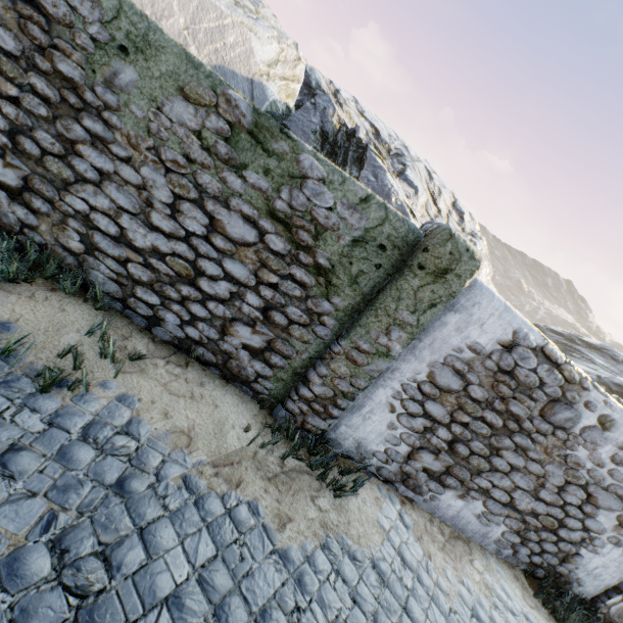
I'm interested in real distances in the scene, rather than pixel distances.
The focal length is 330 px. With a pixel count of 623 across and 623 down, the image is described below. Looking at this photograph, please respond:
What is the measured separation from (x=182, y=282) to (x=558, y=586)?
7.59 m

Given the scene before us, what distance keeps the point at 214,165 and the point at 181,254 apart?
1083 millimetres

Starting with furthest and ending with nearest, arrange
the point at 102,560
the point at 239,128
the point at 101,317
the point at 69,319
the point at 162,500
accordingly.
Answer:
1. the point at 101,317
2. the point at 69,319
3. the point at 239,128
4. the point at 162,500
5. the point at 102,560

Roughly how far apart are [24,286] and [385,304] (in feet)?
13.0

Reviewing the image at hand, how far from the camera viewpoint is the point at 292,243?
3.71 m

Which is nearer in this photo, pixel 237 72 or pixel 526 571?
pixel 526 571

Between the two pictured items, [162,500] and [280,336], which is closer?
[162,500]

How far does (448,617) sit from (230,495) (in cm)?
290

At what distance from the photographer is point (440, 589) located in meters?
3.94

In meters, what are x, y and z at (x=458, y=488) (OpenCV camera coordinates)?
(2.16, 2.60, 4.80)

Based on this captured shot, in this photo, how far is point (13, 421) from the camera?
257 centimetres

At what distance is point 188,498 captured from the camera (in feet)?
9.60

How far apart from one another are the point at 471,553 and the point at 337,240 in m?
5.01

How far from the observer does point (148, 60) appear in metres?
3.19

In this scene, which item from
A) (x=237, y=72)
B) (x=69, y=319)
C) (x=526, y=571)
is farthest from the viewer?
(x=237, y=72)

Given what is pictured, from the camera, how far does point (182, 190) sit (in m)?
3.60

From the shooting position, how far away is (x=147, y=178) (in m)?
3.58

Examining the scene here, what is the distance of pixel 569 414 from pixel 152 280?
5.58 metres

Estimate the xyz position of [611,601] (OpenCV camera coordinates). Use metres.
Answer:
(5.25, 5.06, 5.70)

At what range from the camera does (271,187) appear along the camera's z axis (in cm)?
352

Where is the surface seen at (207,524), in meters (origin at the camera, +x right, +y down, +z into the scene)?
(-0.89, 1.84, 2.86)

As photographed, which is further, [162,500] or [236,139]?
[236,139]

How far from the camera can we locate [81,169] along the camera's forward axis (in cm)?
359
